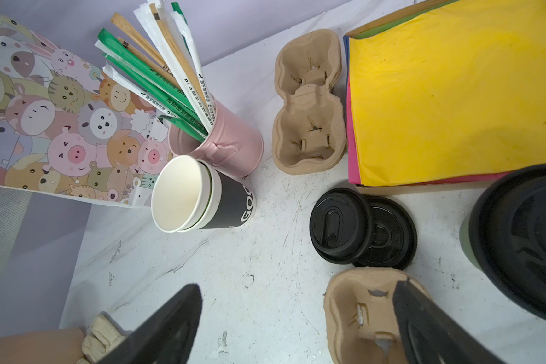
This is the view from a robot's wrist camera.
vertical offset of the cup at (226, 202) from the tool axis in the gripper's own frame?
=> 6.8 cm down
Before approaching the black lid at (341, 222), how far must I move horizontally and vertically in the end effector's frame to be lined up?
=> 5.5 cm to the right, then 7.5 cm down
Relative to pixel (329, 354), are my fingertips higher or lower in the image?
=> higher
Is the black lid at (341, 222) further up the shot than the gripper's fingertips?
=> yes
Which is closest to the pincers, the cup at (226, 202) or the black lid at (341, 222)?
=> black lid
